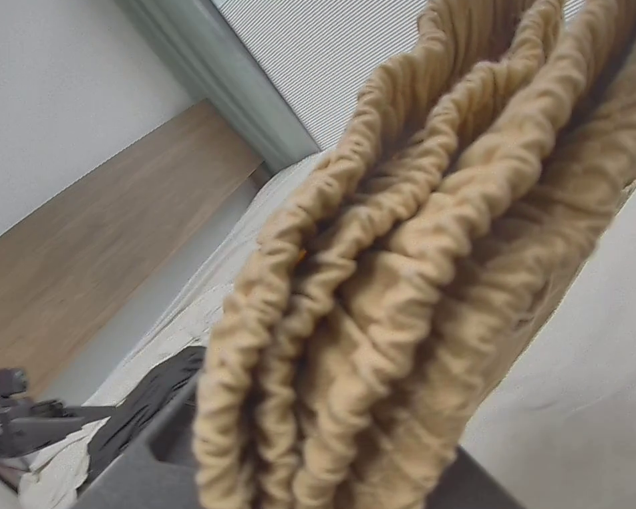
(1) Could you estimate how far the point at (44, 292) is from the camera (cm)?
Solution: 83.2 cm, roughly.
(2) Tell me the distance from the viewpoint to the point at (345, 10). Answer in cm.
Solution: That's 103.7 cm.
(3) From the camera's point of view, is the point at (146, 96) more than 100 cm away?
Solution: yep
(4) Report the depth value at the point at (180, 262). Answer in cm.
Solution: I'd estimate 119.3 cm.
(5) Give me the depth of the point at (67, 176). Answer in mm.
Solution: Maybe 971 mm.
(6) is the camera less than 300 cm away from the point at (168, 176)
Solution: yep
